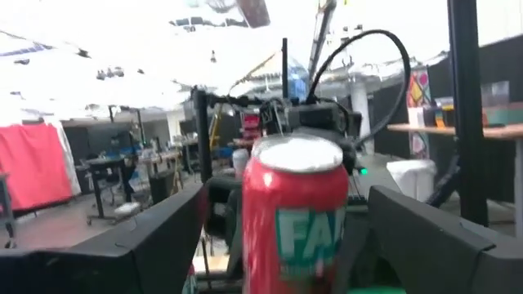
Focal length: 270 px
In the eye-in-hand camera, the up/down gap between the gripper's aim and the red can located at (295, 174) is 10 mm up.
